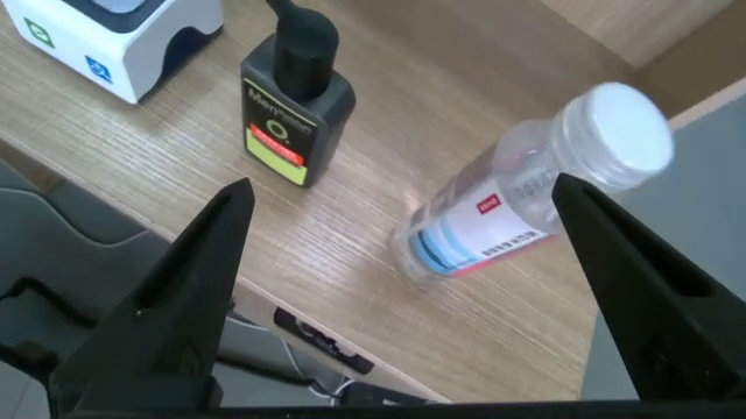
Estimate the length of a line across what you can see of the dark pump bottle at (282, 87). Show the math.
True size ≈ 6.8 cm
Edges: (241, 71), (349, 115)
Size in the image = √((349 − 241)² + (115 − 71)²) = 117 px
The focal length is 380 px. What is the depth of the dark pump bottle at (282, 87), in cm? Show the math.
Depth = focal length × true size / size in the image = 380 × 6.8 / 117 = 22.1 cm
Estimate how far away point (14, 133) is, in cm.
25.9
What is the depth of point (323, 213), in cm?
30.9
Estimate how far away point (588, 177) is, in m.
0.14
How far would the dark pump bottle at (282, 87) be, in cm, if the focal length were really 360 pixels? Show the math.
Depth = focal length × true size / size in the image = 360 × 6.8 / 117 = 20.9 cm
